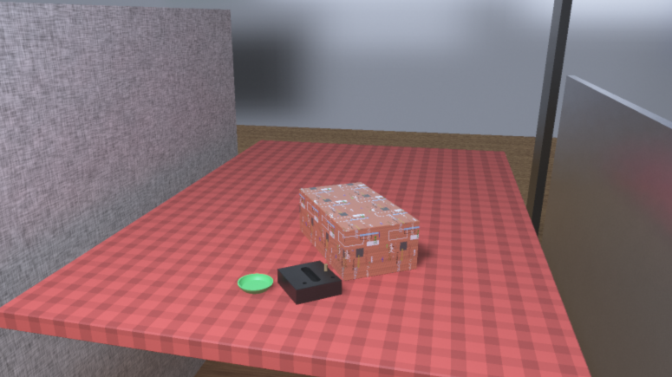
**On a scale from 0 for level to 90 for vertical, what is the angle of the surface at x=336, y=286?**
89 deg

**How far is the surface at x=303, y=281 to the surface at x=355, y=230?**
111 mm

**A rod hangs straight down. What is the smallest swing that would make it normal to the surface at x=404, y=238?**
90 deg

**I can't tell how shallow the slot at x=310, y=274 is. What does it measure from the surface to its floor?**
8 mm

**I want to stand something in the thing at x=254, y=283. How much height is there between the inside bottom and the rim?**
8 mm

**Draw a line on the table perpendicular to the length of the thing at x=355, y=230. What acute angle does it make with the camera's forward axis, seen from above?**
68 deg

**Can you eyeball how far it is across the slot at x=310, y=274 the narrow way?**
15 mm

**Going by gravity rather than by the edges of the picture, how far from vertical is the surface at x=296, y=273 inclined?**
89 deg

